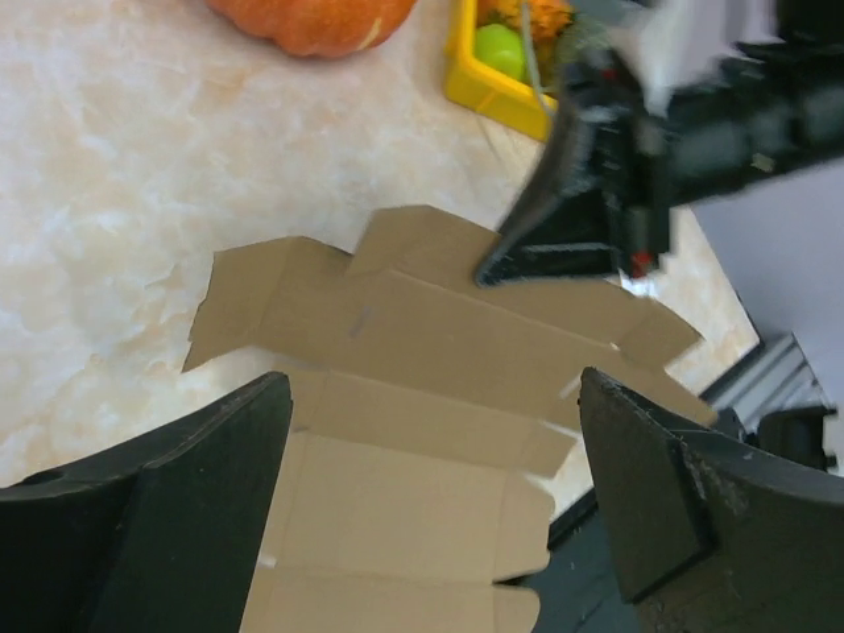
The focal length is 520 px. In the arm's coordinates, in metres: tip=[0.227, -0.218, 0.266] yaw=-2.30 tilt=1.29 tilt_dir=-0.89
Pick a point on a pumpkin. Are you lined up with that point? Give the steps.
Pumpkin: at (309, 27)
Spot straight below the gripper: (270, 463)
Error right in the image ≈ -0.022 m (as if seen from straight overhead; perspective puts the point's pixel right of the landing spot)
Error up in the image ≈ 0.319 m
Image right, in the arm's axes = (cos(yaw), sin(yaw)) = (cos(-2.30), sin(-2.30)) = (-0.666, -0.746)
Image up, in the arm's axes = (-sin(yaw), cos(yaw)) = (0.746, -0.666)
Move = error right · image right + error up · image up = -0.022 · (-0.666, -0.746) + 0.319 · (0.746, -0.666) = (0.253, -0.196) m
Goal = tip + move = (0.227, -0.218) + (0.253, -0.196) = (0.480, -0.414) m
Distance to move = √(0.253² + (-0.196)²) = 0.320 m
Lined up (within 0.02 m)? 0.320 ≥ 0.02, so no
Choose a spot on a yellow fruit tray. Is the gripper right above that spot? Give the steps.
Yellow fruit tray: at (476, 86)
Spot straight below the gripper: (270, 463)
Error right in the image ≈ 0.149 m
Error up in the image ≈ 0.364 m
Image right, in the arm's axes = (cos(yaw), sin(yaw)) = (cos(-2.30), sin(-2.30)) = (-0.666, -0.746)
Image up, in the arm's axes = (-sin(yaw), cos(yaw)) = (0.746, -0.666)
Move = error right · image right + error up · image up = 0.149 · (-0.666, -0.746) + 0.364 · (0.746, -0.666) = (0.172, -0.354) m
Goal = tip + move = (0.227, -0.218) + (0.172, -0.354) = (0.399, -0.572) m
Distance to move = √(0.172² + (-0.354)²) = 0.394 m
Lined up (within 0.02 m)? 0.394 ≥ 0.02, so no
